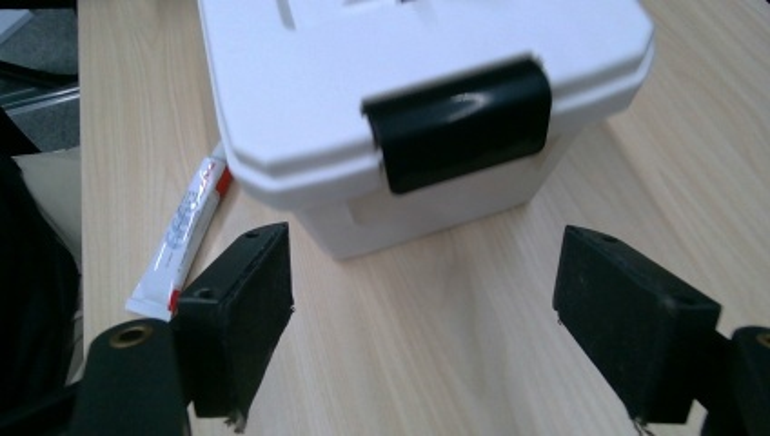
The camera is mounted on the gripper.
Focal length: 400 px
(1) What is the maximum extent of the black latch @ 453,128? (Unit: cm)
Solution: 6.6 cm
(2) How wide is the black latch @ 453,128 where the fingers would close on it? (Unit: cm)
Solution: 3.5 cm
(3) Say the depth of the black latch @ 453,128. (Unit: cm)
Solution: 14.5 cm
